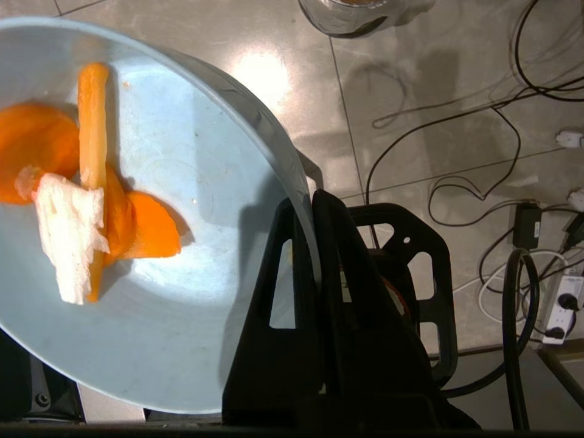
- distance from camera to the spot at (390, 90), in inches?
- 37 inches
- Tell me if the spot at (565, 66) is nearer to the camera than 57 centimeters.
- No
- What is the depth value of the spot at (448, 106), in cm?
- 95 centimeters
